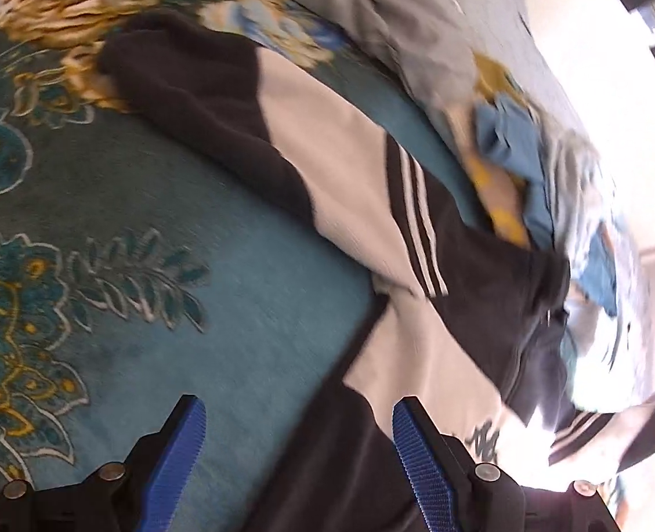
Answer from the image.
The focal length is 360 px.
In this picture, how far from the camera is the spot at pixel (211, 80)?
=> I'd say 27.1 cm.
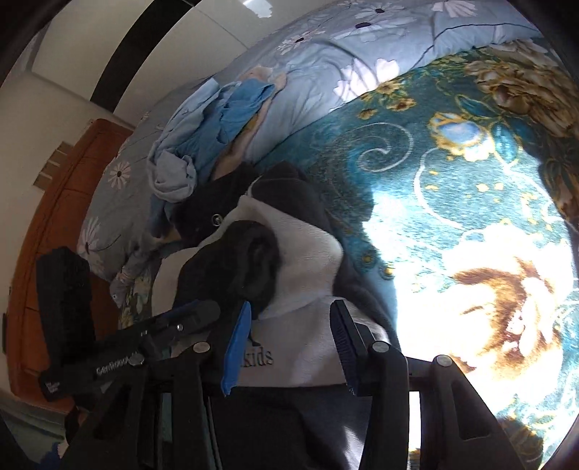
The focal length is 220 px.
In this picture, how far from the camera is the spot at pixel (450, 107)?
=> I'd say 19.0 cm.
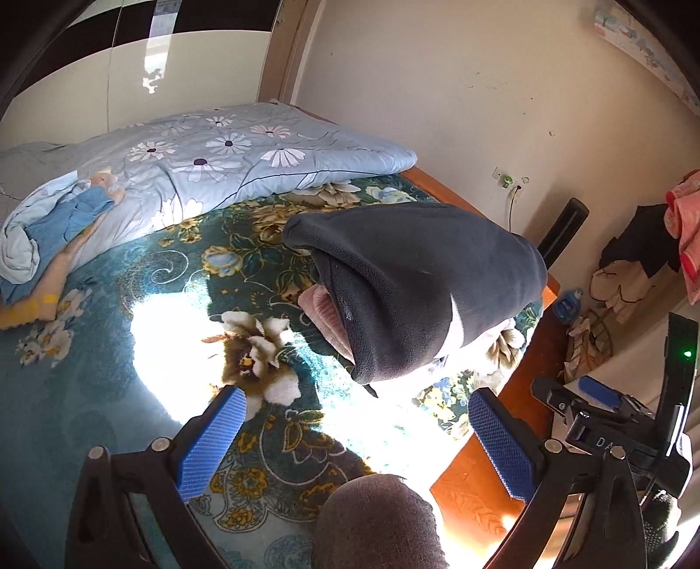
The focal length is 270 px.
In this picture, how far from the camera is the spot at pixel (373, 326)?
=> I'd say 21.9 cm.
